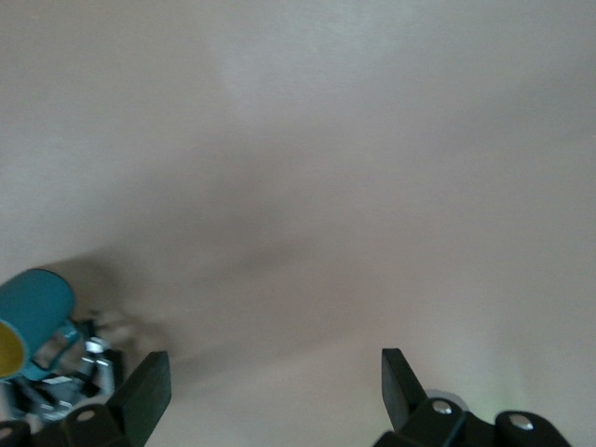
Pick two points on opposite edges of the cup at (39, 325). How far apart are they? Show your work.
Actual size ≈ 12.6 cm
Opposite edges: (39, 269), (39, 379)
Size in pixels = 379 - 269 = 110 px
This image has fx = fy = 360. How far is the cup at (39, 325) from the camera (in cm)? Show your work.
Depth = focal length * actual size / size in pixels = 360 * 12.6 / 110 = 41.2 cm
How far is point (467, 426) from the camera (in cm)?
9.9
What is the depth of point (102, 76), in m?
0.354
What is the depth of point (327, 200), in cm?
41.1
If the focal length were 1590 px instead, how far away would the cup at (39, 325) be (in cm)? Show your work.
Depth = focal length * actual size / size in pixels = 1590 * 12.6 / 110 = 182.1 cm
